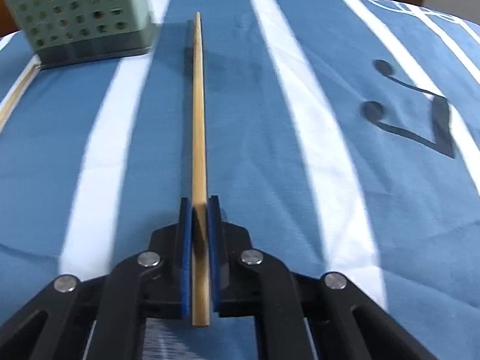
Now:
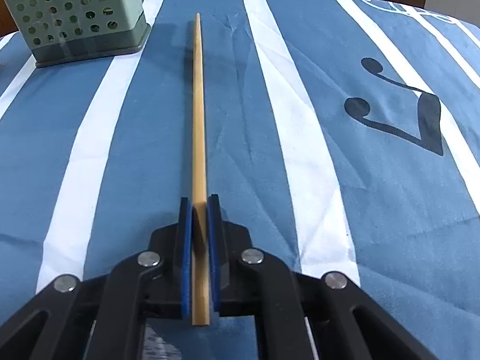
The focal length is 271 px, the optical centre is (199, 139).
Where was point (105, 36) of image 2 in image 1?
[113, 36]
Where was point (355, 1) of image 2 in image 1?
[362, 1]
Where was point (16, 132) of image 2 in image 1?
[22, 139]
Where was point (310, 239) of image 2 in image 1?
[336, 246]
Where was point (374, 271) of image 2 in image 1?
[397, 275]
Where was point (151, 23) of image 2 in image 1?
[158, 23]
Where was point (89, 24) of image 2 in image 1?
[96, 24]
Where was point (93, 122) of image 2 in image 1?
[105, 128]
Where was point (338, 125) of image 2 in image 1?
[357, 130]
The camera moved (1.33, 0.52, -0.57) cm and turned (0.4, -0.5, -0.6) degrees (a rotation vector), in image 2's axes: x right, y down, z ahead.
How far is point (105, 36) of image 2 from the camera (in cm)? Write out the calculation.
Match in image 1: (113, 36)
Lens distortion: too large to triangulate
Estimated depth ≈ 22.6 cm
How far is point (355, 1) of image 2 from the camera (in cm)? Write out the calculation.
Match in image 1: (362, 1)
Lens distortion: too large to triangulate
Estimated depth ≈ 29.8 cm
